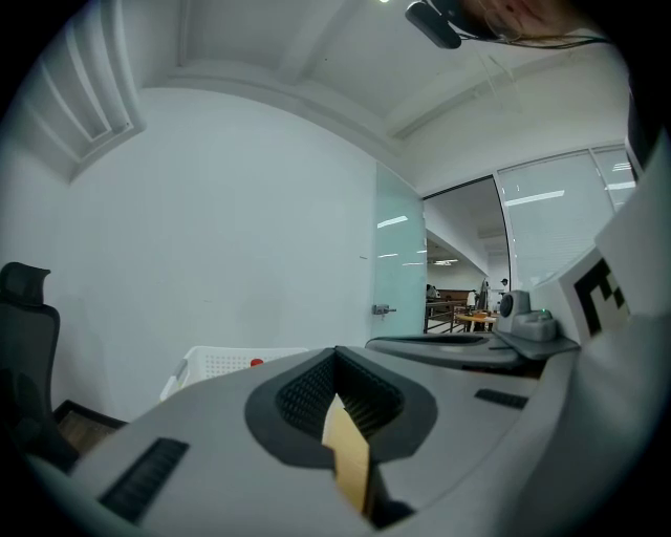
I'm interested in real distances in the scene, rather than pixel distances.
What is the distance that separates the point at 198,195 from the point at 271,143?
24.52 inches

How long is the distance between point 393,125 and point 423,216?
4.907ft

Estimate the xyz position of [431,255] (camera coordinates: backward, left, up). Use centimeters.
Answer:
(-449.0, -300.1, 38.7)

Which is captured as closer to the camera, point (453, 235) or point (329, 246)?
point (329, 246)

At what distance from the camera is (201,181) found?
2.295 ft

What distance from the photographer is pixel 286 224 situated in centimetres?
97.6

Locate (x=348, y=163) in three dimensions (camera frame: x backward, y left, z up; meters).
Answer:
(-1.285, -0.124, 0.952)

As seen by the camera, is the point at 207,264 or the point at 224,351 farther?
the point at 207,264

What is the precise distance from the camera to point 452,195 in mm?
2435

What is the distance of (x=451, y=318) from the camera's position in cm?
310.1

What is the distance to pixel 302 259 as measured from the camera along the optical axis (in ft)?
3.357

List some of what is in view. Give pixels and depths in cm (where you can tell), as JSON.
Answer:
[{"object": "frosted glass door", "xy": [398, 273]}, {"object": "basket", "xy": [214, 363], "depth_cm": 36.1}]

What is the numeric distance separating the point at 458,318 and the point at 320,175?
3.362 meters

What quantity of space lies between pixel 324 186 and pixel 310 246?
19.74 inches

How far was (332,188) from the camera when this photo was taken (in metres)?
1.178

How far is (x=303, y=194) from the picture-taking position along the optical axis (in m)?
1.046

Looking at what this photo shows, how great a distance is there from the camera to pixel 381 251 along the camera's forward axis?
1.366 meters

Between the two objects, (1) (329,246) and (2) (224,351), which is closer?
(2) (224,351)
